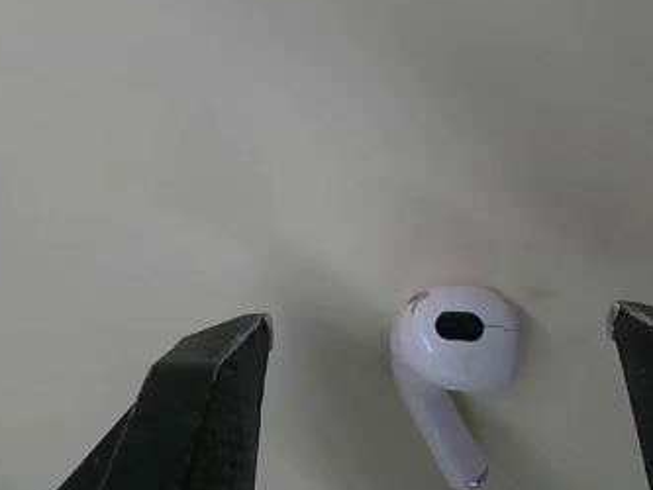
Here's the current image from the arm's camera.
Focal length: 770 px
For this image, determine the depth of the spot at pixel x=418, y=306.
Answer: approx. 11.4 centimetres
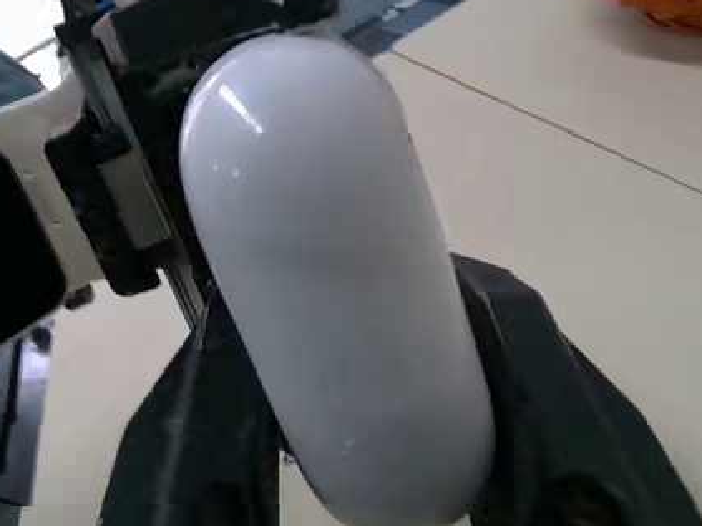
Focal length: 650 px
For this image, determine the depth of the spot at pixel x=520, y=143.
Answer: approx. 44.5 centimetres
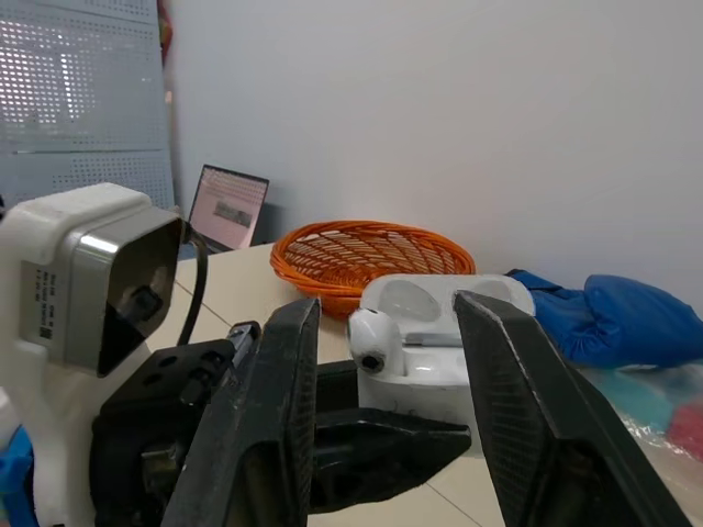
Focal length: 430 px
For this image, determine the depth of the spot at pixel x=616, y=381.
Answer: approx. 45.6 centimetres
